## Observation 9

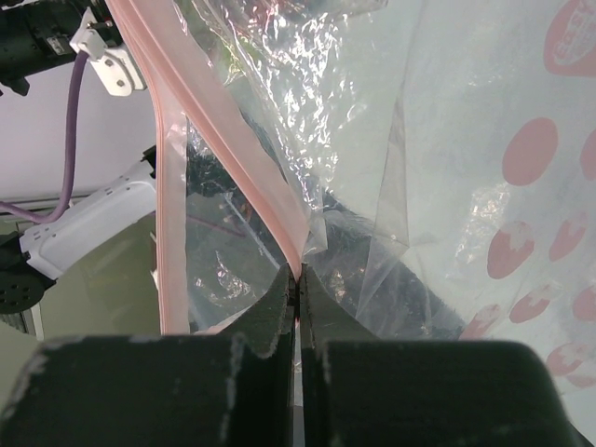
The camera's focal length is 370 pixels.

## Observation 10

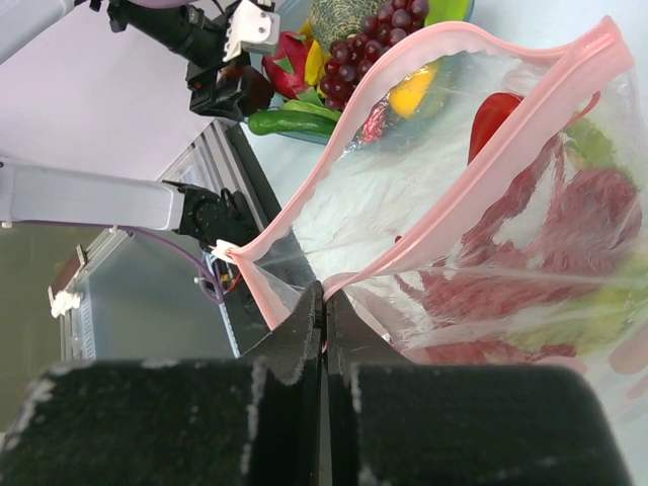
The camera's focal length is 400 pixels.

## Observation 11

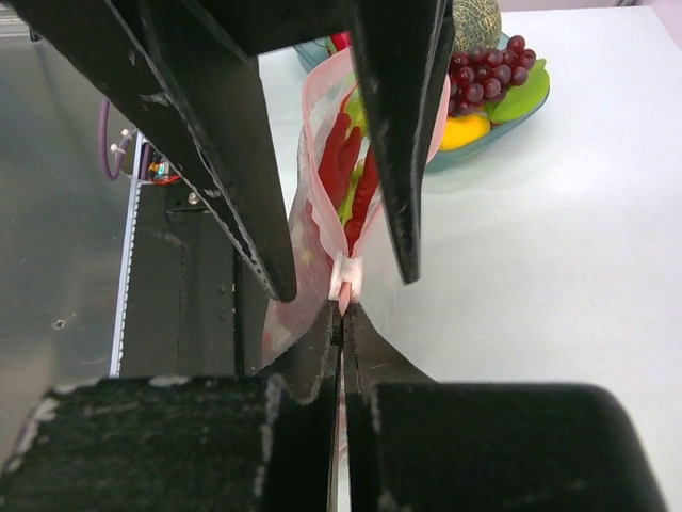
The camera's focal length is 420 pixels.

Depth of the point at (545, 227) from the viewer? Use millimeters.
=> ~533 millimeters
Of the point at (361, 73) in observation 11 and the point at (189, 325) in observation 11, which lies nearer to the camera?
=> the point at (361, 73) in observation 11
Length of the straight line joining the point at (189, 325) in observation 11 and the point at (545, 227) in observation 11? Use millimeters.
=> ~448 millimeters
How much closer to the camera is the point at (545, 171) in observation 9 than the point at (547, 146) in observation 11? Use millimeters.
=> 378 millimeters
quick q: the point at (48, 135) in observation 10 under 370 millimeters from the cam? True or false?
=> false
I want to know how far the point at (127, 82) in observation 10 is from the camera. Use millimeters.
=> ~675 millimeters
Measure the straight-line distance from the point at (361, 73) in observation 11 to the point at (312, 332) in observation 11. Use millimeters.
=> ~64 millimeters
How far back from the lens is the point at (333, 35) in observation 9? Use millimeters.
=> ~191 millimeters
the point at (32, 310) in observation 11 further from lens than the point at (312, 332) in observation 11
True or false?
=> true
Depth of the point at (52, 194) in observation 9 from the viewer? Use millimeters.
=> ~776 millimeters
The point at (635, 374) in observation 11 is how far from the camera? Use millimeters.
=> ~455 millimeters
